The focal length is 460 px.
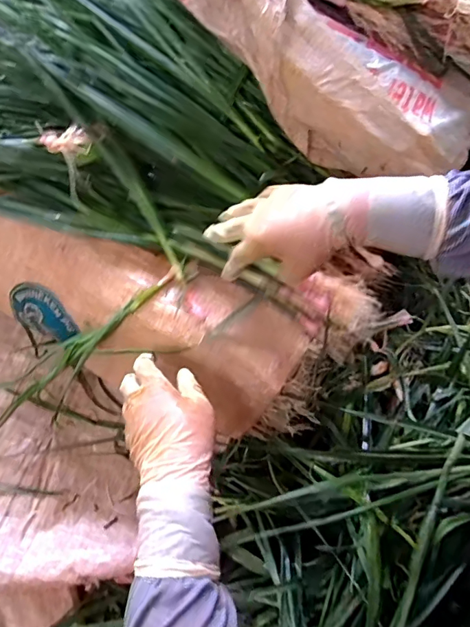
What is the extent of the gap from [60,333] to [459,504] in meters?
0.446

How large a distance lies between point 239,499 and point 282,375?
0.213 m

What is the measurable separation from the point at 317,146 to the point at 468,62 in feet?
0.734

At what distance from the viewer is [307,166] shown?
528mm

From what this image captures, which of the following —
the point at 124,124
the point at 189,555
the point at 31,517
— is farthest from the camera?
the point at 31,517

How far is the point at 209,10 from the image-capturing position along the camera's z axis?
1.565ft

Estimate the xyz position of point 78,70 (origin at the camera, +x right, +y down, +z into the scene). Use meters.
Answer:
(-0.163, -0.253, 0.438)

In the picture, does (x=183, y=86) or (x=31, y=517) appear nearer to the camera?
(x=183, y=86)

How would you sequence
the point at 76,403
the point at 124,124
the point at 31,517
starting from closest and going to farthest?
1. the point at 124,124
2. the point at 31,517
3. the point at 76,403

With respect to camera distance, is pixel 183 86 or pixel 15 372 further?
pixel 15 372

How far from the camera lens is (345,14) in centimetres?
55.0

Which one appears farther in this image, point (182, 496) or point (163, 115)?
point (163, 115)

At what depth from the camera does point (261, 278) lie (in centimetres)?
48.6

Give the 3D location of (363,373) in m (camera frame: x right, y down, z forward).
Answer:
(0.149, 0.068, 0.570)

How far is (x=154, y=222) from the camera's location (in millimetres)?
477

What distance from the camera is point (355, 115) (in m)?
0.465

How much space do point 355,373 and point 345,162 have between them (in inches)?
9.86

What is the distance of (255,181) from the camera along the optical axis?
0.498 meters

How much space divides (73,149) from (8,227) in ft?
0.460

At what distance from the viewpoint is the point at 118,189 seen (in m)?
0.470

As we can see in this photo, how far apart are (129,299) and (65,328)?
4.26 inches

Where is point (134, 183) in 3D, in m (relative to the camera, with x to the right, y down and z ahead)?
(-0.109, -0.139, 0.468)

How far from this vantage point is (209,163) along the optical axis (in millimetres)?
483
